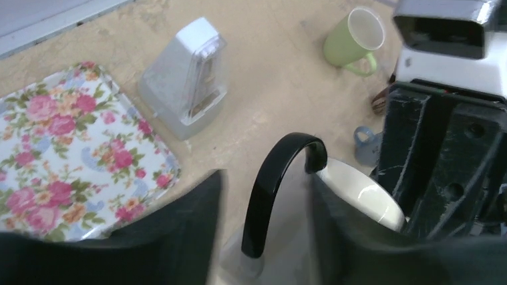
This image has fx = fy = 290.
- Distance-wise, which is closer to the fingertips: the black handle at (294, 142) or the flowered tray at (86, 166)?
= black handle
